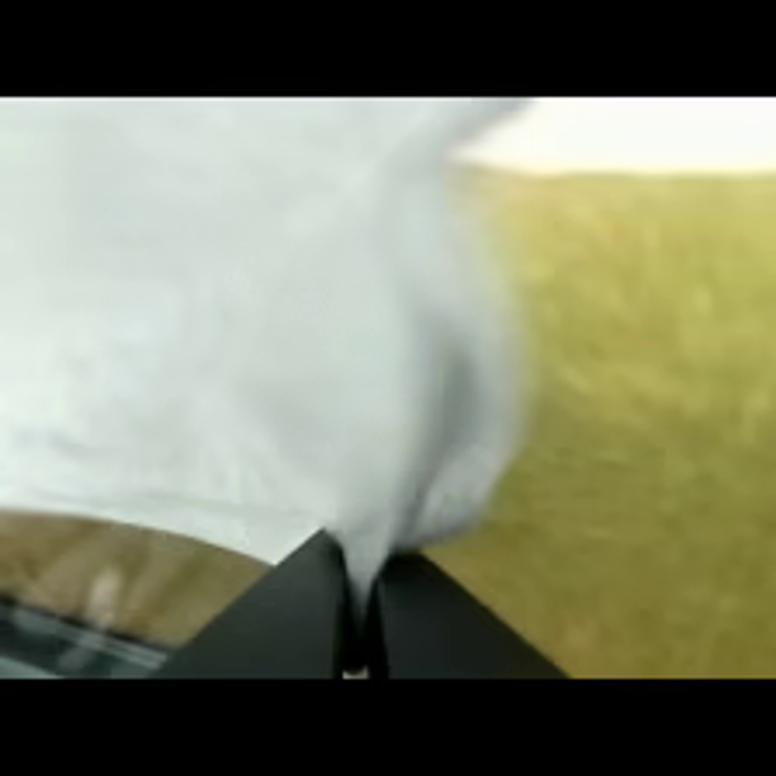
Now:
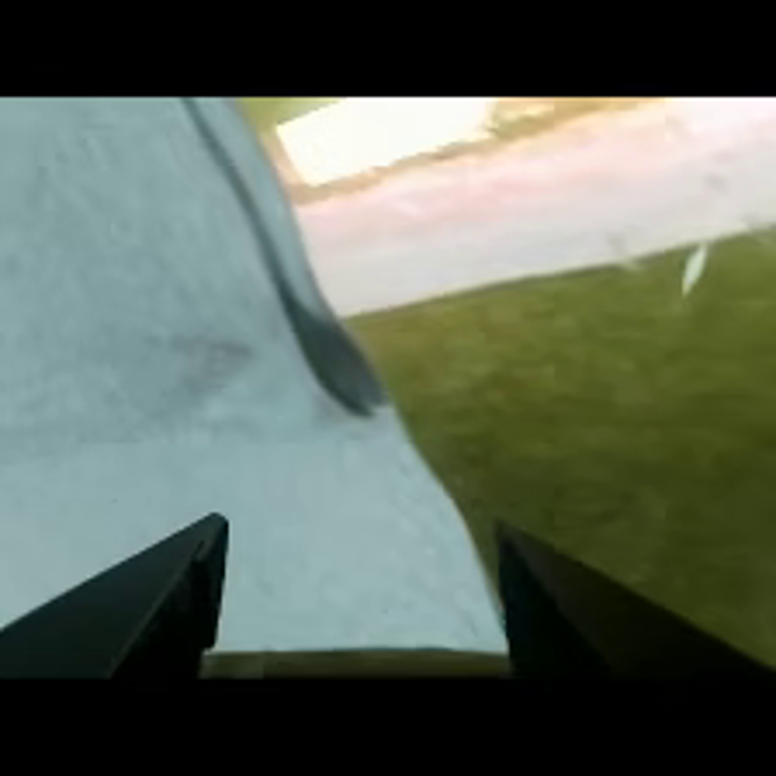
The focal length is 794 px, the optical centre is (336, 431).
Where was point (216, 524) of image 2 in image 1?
on the gripper
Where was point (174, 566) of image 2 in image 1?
on the gripper
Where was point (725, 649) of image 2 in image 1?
on the gripper
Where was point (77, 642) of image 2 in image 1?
on the gripper
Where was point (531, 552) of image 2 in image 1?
on the gripper
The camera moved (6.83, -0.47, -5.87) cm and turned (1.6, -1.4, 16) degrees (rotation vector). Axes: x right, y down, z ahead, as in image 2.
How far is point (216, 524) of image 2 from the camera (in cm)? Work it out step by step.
In image 1: it moves with the camera, so can't triangulate
Depth ~ 15.9 cm
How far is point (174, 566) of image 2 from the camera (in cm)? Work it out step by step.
In image 1: it moves with the camera, so can't triangulate
Depth ~ 13.6 cm
